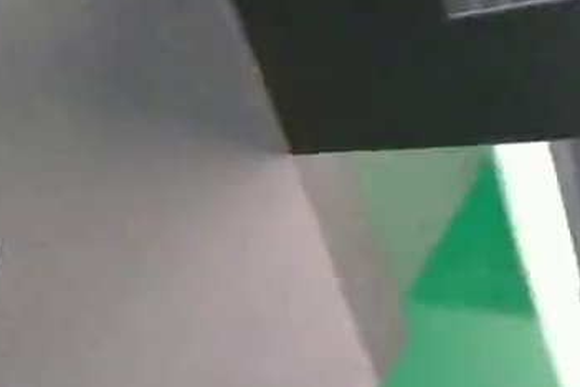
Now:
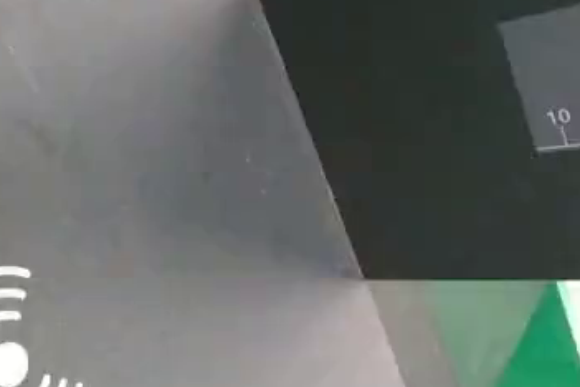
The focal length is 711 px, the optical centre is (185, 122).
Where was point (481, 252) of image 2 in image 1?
[398, 121]
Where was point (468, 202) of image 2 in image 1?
[385, 72]
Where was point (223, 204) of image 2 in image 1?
[144, 77]
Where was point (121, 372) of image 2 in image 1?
[38, 237]
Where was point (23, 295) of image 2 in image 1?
out of view
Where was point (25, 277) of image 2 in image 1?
out of view
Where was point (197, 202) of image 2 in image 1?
[115, 75]
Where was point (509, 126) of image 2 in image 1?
out of view
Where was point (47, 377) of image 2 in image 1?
out of view
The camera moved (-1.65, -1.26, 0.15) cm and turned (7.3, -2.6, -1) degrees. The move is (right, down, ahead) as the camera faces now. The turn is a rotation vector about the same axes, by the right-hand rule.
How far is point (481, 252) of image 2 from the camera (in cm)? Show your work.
In image 1: (398, 121)
Lens distortion: small
With the camera's turn undone = (398, 121) rotated by (-7.3, 2.6, 1) degrees = (435, 217)
Parallax in x = 435 - 481 = -46 px
Pixels from centre = 435 - 185 = 250 px
Depth = (focal length * move right - pixels from centre * move ahead) / parallax = (711 * (-1.65) - 250 * 0.15) / (-46) = (-1173.15 - 37.5) / (-46) = -1210.65 / (-46) = 26.3 cm
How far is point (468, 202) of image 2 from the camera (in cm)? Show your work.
In image 1: (385, 72)
Lens distortion: small
With the camera's turn undone = (385, 72) rotated by (-7.3, 2.6, 1) degrees = (420, 166)
Parallax in x = 420 - 468 = -48 px
Pixels from centre = 420 - 185 = 235 px
Depth = (focal length * move right - pixels from centre * move ahead) / parallax = (711 * (-1.65) - 235 * 0.15) / (-48) = (-1173.15 - 35.25) / (-48) = -1208.4 / (-48) = 25.2 cm
